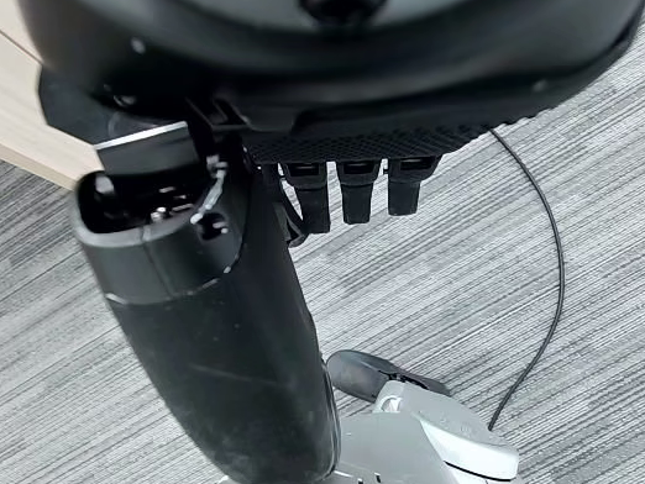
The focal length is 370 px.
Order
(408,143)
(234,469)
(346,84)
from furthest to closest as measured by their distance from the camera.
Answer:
(234,469), (408,143), (346,84)

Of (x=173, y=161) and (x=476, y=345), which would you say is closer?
(x=173, y=161)

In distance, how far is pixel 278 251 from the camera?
0.255ft

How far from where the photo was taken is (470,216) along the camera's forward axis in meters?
0.64

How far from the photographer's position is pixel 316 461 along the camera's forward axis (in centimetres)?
10.5

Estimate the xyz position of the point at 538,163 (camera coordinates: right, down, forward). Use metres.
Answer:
(0.360, -0.130, 0.639)

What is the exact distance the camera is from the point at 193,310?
0.07 m

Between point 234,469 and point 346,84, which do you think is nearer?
point 346,84

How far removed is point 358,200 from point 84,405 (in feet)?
2.60

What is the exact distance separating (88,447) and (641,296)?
0.99 m

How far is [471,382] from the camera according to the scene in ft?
1.94

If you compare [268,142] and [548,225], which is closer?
[268,142]

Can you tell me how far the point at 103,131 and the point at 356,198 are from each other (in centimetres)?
10.5

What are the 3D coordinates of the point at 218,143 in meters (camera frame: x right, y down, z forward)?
(-0.018, -0.017, 0.064)

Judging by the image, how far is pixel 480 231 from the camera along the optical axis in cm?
63.1

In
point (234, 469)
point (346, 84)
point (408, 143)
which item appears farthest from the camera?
point (234, 469)

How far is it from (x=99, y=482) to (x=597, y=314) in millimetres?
905

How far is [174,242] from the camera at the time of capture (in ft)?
0.20

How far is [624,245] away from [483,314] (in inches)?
9.41

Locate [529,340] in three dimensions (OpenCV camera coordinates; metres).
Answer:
(0.325, 0.155, 0.590)

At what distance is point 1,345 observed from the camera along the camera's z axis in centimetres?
77.4

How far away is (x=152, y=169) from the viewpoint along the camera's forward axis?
0.06m
